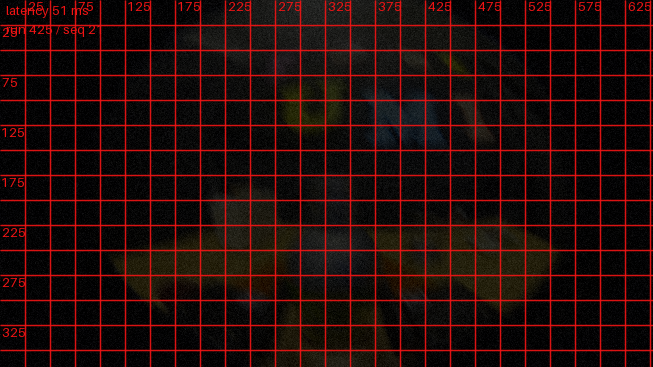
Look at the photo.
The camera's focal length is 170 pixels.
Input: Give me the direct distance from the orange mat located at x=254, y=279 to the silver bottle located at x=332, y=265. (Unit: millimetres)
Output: 61 mm
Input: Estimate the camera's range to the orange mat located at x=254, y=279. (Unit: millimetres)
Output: 92 mm
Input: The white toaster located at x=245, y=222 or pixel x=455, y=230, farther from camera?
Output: pixel x=455, y=230
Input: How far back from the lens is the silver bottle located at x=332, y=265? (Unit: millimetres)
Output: 82 mm
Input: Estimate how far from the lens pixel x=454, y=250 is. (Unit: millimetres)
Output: 311 mm
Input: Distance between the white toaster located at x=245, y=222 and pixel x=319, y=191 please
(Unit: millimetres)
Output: 357 mm
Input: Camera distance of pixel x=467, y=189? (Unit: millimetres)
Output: 527 mm
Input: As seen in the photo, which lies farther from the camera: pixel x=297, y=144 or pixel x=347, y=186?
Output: pixel x=297, y=144
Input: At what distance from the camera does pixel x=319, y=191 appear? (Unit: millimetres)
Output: 94 mm
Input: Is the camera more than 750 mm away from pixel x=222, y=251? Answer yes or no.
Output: no
